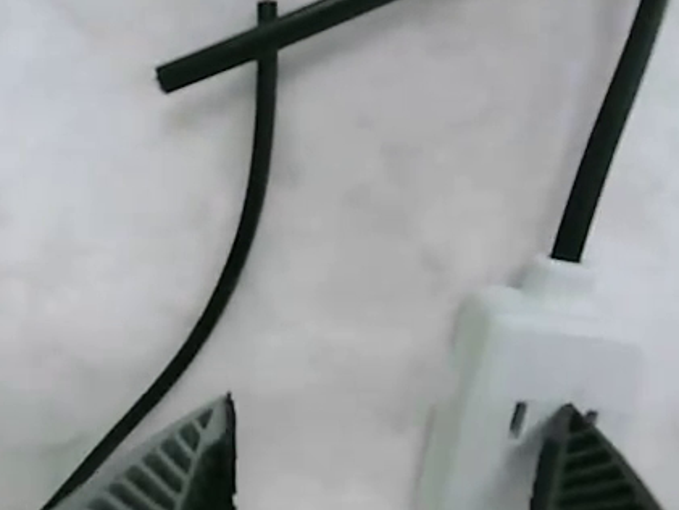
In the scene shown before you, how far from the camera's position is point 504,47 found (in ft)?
0.406

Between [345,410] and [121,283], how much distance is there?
4.9 centimetres

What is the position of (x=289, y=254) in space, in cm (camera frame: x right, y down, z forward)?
(-0.9, 0.0, 13.1)

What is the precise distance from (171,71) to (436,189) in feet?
0.160

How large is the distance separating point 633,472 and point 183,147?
3.38 inches

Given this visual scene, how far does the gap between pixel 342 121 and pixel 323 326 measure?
3.7cm

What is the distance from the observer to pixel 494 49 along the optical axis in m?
0.124

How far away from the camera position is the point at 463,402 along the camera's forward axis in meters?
0.140

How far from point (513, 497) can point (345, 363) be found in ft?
0.140

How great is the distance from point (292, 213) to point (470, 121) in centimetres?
3.4

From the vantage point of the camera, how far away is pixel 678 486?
0.147 m

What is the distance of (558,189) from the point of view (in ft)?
0.428

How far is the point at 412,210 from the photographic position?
13.0 cm

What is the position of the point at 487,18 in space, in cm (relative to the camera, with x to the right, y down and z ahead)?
(2.4, -3.8, 12.2)

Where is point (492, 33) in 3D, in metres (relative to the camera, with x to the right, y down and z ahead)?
(0.025, -0.036, 0.123)

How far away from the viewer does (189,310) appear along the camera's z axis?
0.436 feet

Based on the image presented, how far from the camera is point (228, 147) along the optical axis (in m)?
0.125

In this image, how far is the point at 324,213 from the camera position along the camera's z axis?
0.129 metres

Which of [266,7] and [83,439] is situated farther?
[83,439]
